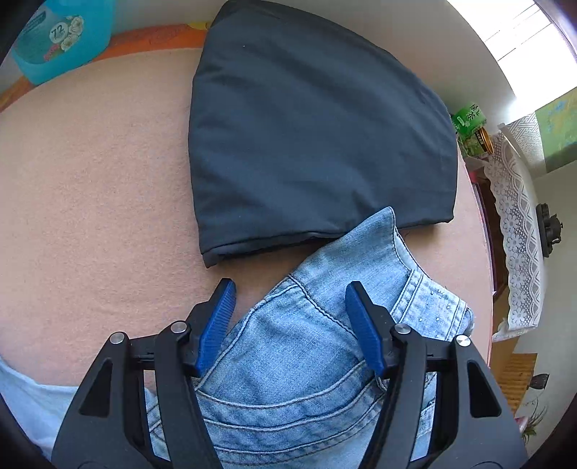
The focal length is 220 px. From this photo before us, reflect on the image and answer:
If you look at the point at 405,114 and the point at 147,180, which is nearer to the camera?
the point at 147,180

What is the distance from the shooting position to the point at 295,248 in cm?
14.2

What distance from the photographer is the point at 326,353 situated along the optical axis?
92 mm

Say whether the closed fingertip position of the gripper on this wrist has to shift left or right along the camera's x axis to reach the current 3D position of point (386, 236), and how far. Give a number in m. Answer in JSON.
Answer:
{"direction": "right", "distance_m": 0.062}

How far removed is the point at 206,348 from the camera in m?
0.07

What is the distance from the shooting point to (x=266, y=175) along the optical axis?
0.371ft

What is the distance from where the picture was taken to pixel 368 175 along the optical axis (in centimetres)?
14.0

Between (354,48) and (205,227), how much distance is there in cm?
22.5

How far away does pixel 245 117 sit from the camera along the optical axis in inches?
4.76

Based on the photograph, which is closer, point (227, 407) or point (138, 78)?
point (227, 407)

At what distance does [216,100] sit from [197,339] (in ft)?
0.43

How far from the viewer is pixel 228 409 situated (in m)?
0.07

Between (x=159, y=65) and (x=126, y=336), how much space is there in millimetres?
210

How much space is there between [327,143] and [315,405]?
0.15 m

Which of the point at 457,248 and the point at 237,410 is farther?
the point at 457,248

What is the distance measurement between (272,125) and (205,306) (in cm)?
10.6

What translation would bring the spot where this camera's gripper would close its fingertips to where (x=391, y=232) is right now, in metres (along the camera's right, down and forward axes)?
(0.066, -0.032, 0.007)

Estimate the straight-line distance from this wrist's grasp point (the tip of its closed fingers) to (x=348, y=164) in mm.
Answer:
85

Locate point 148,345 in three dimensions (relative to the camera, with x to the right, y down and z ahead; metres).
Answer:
(-0.054, 0.046, 0.064)

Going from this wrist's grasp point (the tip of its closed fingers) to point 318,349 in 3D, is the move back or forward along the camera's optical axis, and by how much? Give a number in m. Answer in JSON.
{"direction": "back", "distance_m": 0.036}

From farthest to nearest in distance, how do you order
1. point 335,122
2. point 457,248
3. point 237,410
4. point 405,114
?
point 457,248
point 405,114
point 335,122
point 237,410

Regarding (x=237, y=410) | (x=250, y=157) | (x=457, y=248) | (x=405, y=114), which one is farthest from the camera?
(x=457, y=248)

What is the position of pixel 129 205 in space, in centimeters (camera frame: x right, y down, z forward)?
(-9.8, -1.3, 11.0)

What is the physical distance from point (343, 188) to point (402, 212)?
5.5cm

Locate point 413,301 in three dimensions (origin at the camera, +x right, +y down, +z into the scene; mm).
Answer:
(76, 46, 116)

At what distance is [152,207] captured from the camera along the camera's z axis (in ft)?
0.38

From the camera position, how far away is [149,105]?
0.417 feet
